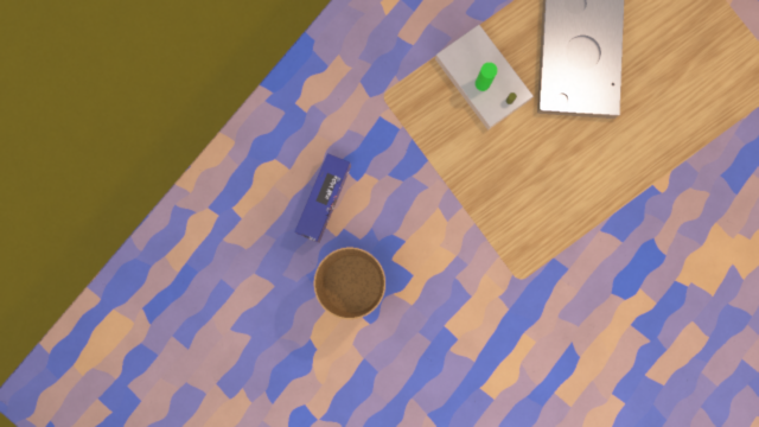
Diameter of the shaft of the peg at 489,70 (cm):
2.0 cm
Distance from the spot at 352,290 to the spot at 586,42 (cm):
44.0 cm
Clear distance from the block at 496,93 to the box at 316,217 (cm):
17.2 cm
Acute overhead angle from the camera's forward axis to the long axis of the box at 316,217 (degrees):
23 degrees
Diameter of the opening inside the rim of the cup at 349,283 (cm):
8.0 cm
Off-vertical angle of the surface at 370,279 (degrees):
90 degrees
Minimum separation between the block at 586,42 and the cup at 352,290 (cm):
28.6 cm
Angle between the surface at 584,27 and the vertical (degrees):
90 degrees
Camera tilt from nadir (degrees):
6 degrees
